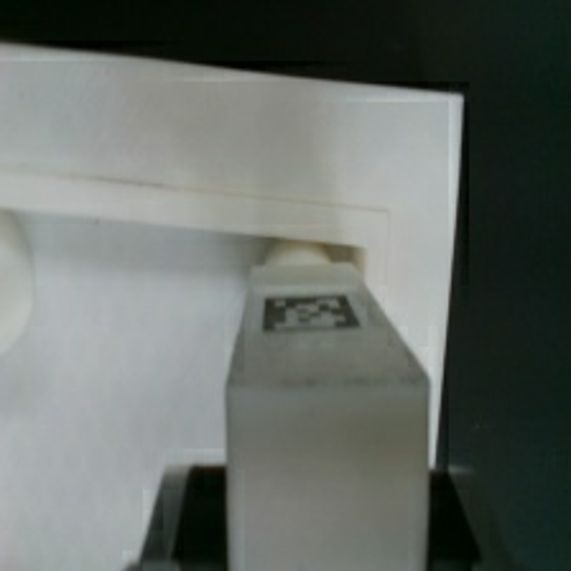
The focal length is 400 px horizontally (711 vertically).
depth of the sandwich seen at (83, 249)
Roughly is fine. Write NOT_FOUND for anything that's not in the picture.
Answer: NOT_FOUND
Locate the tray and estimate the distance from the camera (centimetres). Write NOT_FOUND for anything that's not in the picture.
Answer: (154, 243), 15 centimeters
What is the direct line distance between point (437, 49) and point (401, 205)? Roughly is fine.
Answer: approximately 4 centimeters
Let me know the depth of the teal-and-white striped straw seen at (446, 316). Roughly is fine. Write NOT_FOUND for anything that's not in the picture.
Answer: NOT_FOUND
